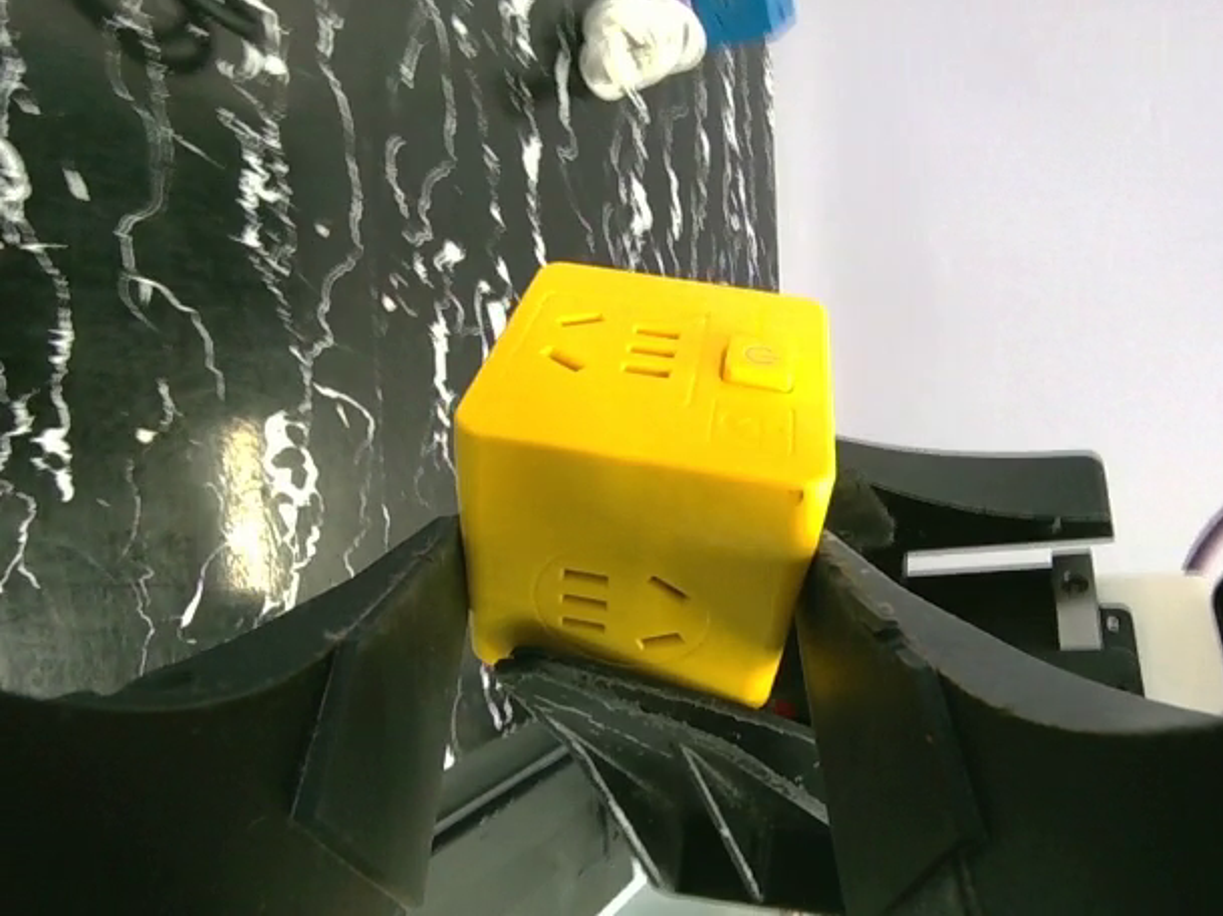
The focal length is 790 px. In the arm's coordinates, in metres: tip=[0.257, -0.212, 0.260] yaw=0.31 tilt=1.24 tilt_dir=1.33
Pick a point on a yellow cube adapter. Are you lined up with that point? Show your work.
Yellow cube adapter: pixel (645, 422)
Going straight down, the gripper lands at: (65, 513)
Gap right in the picture ≈ -0.025 m (measured parallel to the ground, though from here the point appears right of the landing spot)
Gap up in the picture ≈ 0.020 m
Picture right, in the arm's axes = (cos(yaw), sin(yaw)) = (cos(0.31), sin(0.31)) = (0.952, 0.305)
Picture up, in the arm's axes = (-sin(yaw), cos(yaw)) = (-0.305, 0.952)
Move = gap right * picture right + gap up * picture up = -0.025 * (0.952, 0.305) + 0.020 * (-0.305, 0.952) = (-0.030, 0.011) m
New position = tip + move = (0.257, -0.212) + (-0.030, 0.011) = (0.227, -0.201) m
Distance to move = sqrt((-0.030)^2 + 0.011^2) = 0.032 m
Lined up (within 0.02 m)? 0.032 >= 0.02, so no
